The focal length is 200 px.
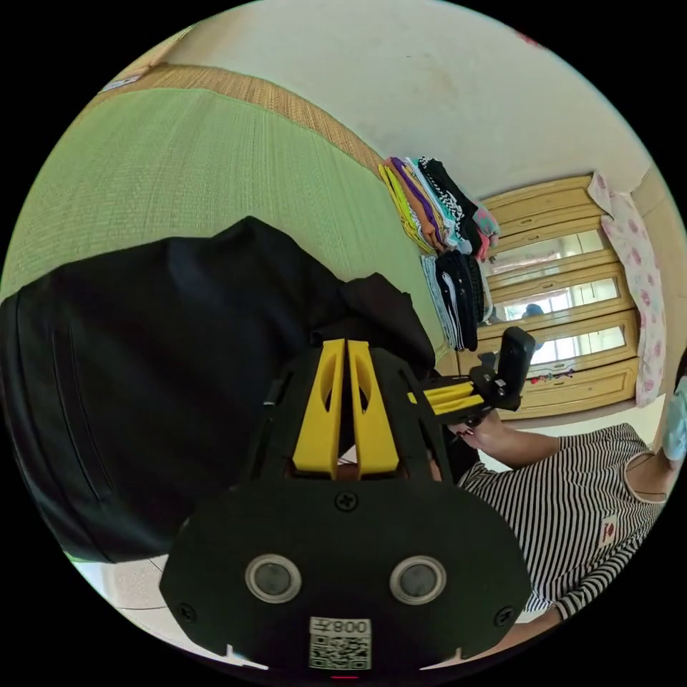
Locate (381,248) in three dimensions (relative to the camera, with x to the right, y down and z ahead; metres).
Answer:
(0.120, -0.336, 0.609)

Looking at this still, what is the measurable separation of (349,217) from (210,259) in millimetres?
438

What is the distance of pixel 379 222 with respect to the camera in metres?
0.642

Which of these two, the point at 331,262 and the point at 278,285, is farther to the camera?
the point at 331,262

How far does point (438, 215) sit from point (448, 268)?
0.836 feet

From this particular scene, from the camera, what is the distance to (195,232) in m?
0.209

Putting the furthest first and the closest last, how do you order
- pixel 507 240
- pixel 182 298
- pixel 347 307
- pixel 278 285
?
pixel 507 240
pixel 347 307
pixel 278 285
pixel 182 298

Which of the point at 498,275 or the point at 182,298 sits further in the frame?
the point at 498,275

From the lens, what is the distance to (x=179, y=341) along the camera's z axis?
18.1 cm

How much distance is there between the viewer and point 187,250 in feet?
0.593

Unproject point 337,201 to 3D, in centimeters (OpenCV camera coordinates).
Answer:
(-2.2, -41.4, 47.0)

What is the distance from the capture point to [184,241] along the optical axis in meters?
0.176

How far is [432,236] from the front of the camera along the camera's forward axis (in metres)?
0.865

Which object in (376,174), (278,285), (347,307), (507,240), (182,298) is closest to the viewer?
(182,298)

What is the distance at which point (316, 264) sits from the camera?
0.336 metres

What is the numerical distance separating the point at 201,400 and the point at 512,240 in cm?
230.9

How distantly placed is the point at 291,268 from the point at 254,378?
171mm

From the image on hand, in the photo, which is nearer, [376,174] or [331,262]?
[331,262]

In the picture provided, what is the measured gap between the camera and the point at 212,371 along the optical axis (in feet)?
0.679

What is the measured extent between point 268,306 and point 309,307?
7.4 centimetres

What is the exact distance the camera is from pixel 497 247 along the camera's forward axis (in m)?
1.429

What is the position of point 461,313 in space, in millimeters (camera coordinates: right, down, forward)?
(567, -181, 884)

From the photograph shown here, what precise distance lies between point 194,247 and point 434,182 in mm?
1043
